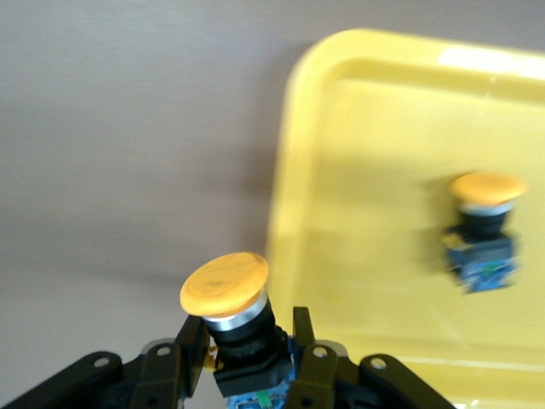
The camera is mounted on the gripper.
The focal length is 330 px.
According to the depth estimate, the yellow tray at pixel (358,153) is 8.8 inches from the camera.
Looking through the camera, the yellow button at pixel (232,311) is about 5.3 inches away.
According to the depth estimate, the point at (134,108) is 8.3 inches from the camera.
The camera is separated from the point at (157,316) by 10.4 inches.
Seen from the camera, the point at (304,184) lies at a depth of 8.6 inches.
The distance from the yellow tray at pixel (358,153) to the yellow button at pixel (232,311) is 5.5 inches.
